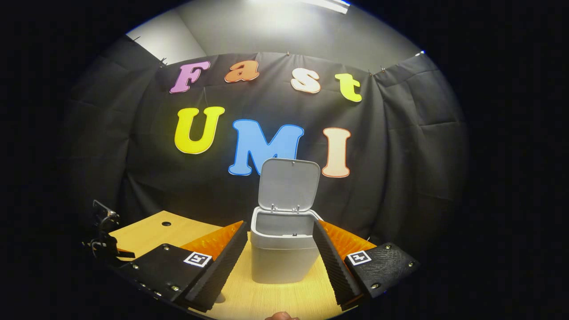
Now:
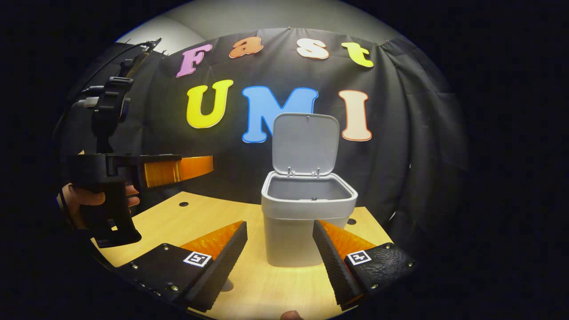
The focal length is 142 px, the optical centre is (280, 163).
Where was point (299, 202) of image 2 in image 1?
[282, 237]
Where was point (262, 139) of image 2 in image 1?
[247, 172]
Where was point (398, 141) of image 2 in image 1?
[375, 175]
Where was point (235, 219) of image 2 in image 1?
hidden
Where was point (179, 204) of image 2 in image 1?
[162, 223]
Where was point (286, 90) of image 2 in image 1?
[274, 126]
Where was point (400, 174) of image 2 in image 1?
[375, 204]
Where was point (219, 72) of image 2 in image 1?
[212, 96]
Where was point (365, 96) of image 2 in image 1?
[348, 133]
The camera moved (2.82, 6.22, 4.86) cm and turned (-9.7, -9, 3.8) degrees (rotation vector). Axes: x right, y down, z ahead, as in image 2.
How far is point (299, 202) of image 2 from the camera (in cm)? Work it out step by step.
Same point in image 1: (282, 237)
Lens distortion: too large to triangulate
Estimated depth ≈ 23.0 cm
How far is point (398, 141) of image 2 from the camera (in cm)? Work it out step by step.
Same point in image 1: (375, 175)
Lens distortion: too large to triangulate
Estimated depth ≈ 56.3 cm
